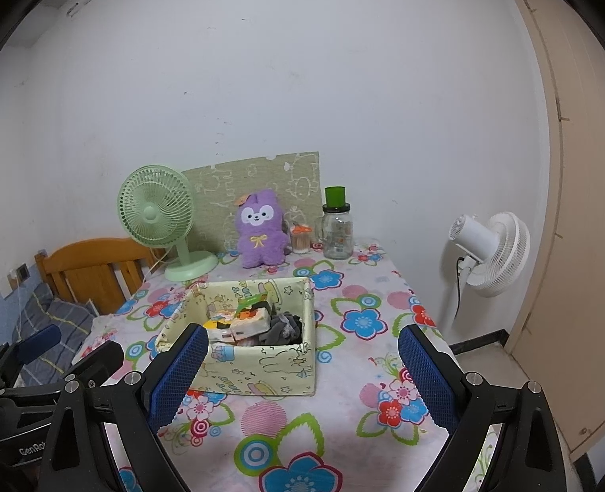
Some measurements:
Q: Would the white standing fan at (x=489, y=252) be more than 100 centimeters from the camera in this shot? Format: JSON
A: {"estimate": false}
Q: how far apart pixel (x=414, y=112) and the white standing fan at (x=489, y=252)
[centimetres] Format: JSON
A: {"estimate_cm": 48.9}
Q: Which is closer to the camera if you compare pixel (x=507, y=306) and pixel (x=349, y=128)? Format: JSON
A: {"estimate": "pixel (x=349, y=128)"}
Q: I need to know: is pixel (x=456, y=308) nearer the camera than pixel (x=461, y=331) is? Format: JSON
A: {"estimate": true}
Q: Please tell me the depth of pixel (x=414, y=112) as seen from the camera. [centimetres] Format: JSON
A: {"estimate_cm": 62.6}
